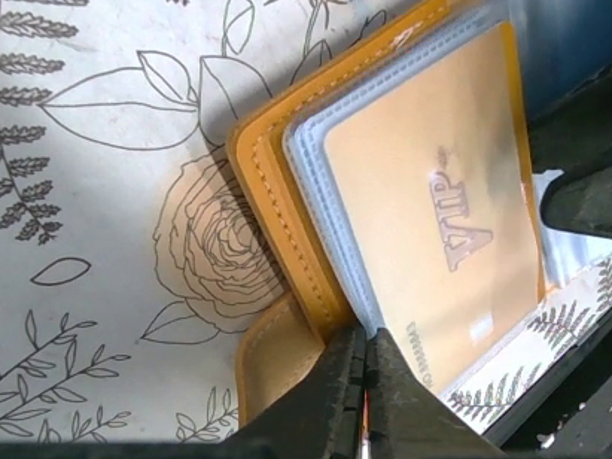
[request] How far from the camera would you say the surface at x=119, y=33 is? Measure in mm. A rough figure will do.
[reply] 106
[request] Guess how far the card holder near x=262, y=170 is from the lens. Measure in mm. A rough figure will do.
[reply] 119
[request] depth of the surface at x=279, y=391 relative to the surface at x=247, y=176, how much more
Measure in mm. A rough figure will do.
[reply] 24
